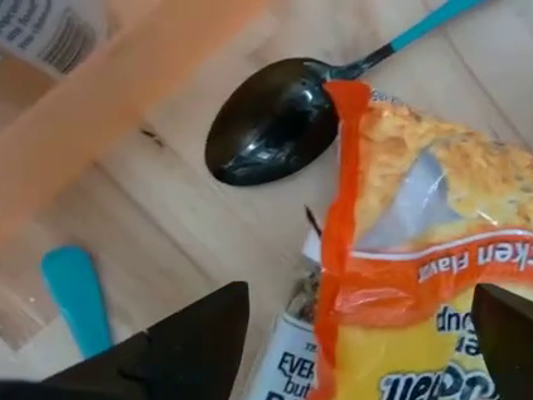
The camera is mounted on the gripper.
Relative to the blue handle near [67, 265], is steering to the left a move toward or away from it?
toward
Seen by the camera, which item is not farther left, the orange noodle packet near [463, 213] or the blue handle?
the orange noodle packet
